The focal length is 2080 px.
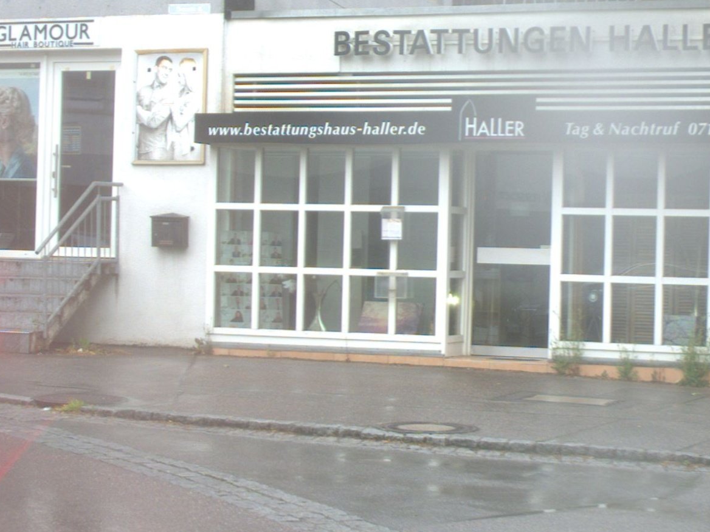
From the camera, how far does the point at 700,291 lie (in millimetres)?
20979

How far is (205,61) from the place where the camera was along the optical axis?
22842 millimetres

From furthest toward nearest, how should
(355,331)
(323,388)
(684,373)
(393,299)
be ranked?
(393,299) > (355,331) > (684,373) > (323,388)

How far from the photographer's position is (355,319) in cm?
2256

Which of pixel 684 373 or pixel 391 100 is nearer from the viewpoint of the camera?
pixel 684 373

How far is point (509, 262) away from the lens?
21664 mm

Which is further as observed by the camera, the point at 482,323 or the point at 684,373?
the point at 482,323

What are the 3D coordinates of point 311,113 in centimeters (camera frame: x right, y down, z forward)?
(-47, -164, 2249)

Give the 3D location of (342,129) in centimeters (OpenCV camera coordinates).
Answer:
(-13, -140, 2140)

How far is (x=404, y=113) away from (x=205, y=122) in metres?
2.32

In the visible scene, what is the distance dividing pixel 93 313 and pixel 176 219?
150 cm

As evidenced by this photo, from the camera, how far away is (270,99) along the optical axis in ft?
75.1

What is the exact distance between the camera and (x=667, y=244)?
21.1 m

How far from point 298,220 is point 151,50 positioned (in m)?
2.51

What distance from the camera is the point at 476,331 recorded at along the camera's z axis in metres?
21.7

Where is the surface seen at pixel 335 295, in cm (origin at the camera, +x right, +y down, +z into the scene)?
(-21, 31, 2236)

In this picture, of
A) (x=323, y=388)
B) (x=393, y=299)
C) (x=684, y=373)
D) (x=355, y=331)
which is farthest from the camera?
(x=393, y=299)

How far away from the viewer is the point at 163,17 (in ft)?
75.7

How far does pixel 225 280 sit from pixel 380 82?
2711 mm

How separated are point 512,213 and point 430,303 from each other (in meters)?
4.74

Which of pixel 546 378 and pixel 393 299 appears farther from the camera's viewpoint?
pixel 393 299

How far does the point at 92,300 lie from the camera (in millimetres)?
22387

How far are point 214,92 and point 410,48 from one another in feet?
7.83
